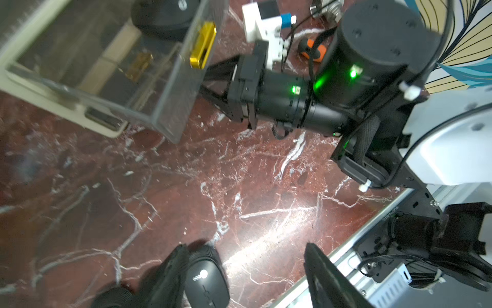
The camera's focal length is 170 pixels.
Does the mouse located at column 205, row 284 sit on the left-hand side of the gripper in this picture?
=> yep
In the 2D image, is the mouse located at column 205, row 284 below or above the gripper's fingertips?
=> below
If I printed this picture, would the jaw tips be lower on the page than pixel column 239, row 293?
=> nope
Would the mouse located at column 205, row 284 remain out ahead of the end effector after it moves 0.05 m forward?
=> yep
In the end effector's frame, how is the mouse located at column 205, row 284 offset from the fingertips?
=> 0.058 m to the left, then 0.185 m down, then 0.082 m forward
